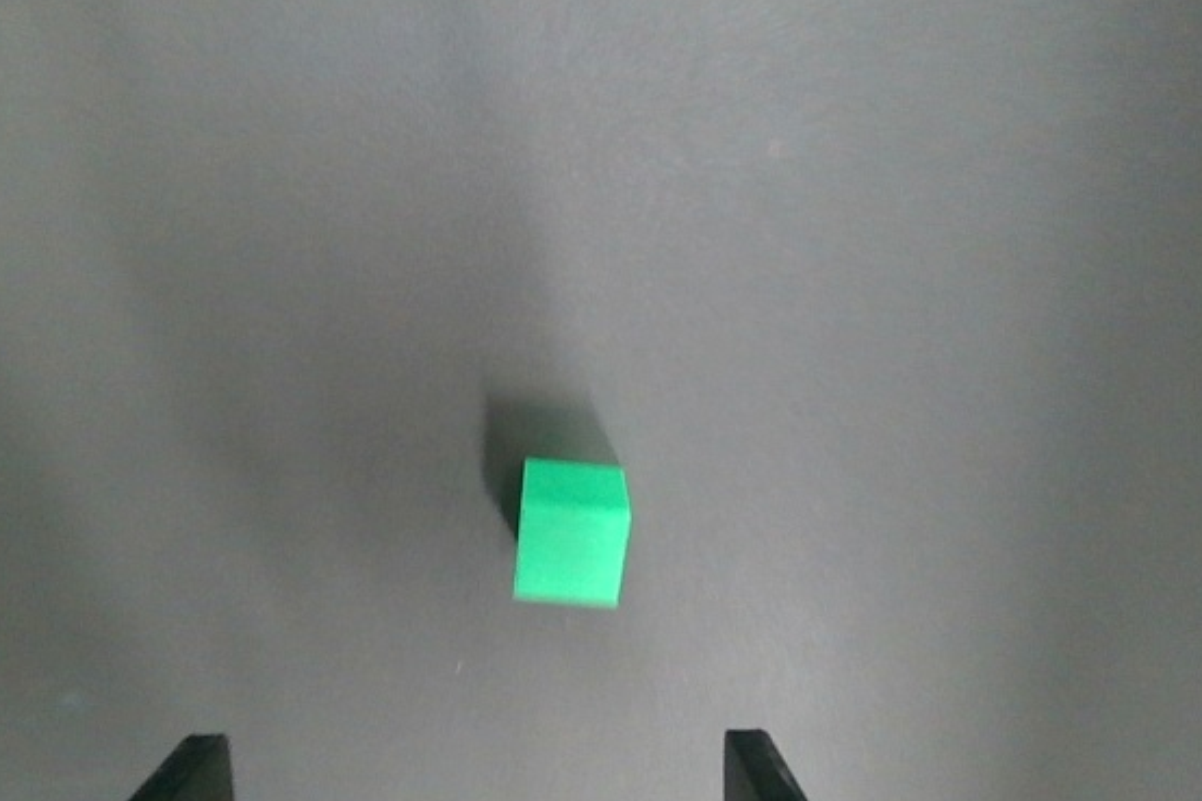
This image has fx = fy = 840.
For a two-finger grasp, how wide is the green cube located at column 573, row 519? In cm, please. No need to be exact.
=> 3 centimeters
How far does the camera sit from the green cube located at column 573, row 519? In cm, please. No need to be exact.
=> 27 centimeters
